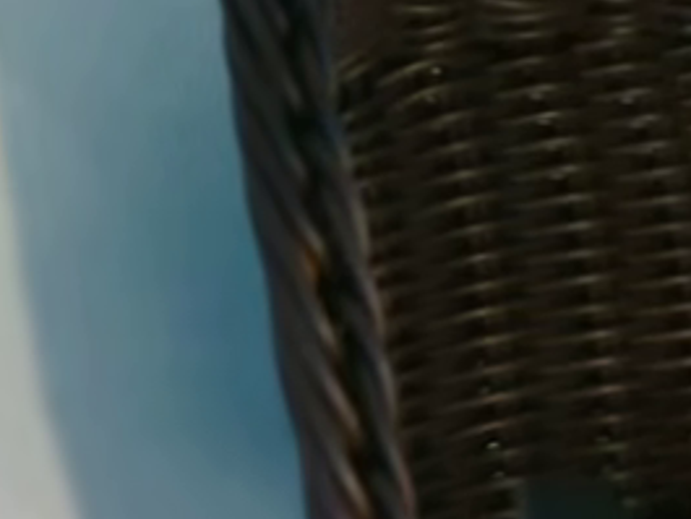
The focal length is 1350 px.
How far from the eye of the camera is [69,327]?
0.22 meters

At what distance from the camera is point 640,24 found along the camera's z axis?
21.7 cm

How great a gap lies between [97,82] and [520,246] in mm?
73

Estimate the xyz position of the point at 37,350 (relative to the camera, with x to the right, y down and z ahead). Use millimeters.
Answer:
(-49, 14, 217)

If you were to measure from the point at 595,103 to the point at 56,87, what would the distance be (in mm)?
87

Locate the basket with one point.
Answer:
[311, 306]

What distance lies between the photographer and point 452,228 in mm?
212

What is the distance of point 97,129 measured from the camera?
0.715 ft

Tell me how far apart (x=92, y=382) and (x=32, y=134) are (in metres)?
0.04

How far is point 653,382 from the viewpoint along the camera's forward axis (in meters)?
0.22

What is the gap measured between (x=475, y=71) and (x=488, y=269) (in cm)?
3.1

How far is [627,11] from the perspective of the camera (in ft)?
0.70

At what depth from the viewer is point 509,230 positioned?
8.42 inches

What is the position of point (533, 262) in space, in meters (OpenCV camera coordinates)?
(0.030, 0.000, 0.215)

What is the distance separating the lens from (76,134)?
0.22 m
